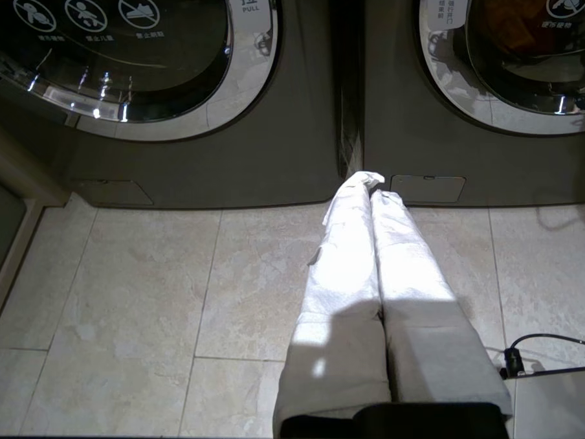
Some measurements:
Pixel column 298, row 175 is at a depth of 38.3 inches.
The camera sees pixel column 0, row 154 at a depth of 38.3 inches.
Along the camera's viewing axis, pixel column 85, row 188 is 42.2 inches out.
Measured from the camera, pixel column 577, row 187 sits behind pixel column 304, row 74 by 8.1 inches.
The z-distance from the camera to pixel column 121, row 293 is 41.9 inches.
